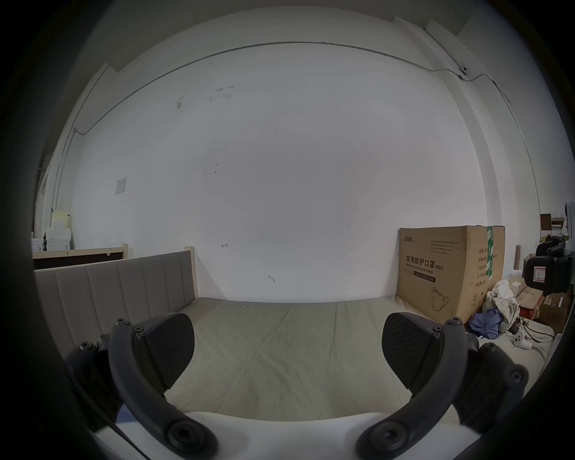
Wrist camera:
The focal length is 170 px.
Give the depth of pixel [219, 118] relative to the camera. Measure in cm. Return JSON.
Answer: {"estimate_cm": 116.9}
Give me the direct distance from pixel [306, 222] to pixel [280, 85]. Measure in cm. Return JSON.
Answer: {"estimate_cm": 124.7}
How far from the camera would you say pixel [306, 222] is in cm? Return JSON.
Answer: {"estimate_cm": 112.0}
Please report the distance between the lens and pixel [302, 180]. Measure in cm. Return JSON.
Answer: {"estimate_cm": 112.4}
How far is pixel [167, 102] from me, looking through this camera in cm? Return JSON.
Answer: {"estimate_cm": 121.2}
